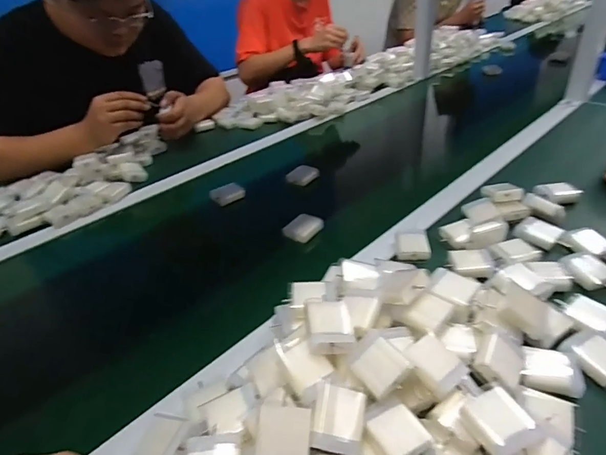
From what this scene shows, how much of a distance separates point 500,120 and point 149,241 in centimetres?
248.3

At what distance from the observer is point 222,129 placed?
1.012 metres

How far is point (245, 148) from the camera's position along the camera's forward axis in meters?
0.872

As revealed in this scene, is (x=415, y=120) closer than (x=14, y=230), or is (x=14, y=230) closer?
(x=14, y=230)

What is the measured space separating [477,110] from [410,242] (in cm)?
240.4

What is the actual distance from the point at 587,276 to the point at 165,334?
62.5 centimetres

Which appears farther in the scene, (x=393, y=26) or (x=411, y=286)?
(x=393, y=26)

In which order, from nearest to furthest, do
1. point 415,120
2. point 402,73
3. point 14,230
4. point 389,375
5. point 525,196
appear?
1. point 389,375
2. point 525,196
3. point 14,230
4. point 402,73
5. point 415,120

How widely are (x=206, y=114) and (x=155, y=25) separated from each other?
32.3 centimetres

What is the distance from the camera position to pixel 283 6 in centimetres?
149.1

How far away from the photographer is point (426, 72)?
4.140 feet

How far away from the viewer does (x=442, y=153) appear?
9.124 ft

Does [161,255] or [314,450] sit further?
[161,255]

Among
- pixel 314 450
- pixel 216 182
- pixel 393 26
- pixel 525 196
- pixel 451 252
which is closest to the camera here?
pixel 314 450

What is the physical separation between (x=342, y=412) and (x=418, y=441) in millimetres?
63

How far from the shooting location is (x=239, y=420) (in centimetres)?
32.4

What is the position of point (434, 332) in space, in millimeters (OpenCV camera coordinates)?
(124, 99, 384)

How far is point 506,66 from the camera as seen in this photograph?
8.087 feet

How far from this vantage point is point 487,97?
255.3cm

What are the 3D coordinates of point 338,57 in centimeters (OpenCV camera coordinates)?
(13.7, -66.1, 158.7)

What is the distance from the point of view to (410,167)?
1.545m

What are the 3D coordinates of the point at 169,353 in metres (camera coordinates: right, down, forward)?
(-0.226, 0.214, 0.690)

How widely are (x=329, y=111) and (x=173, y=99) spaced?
1.247 feet
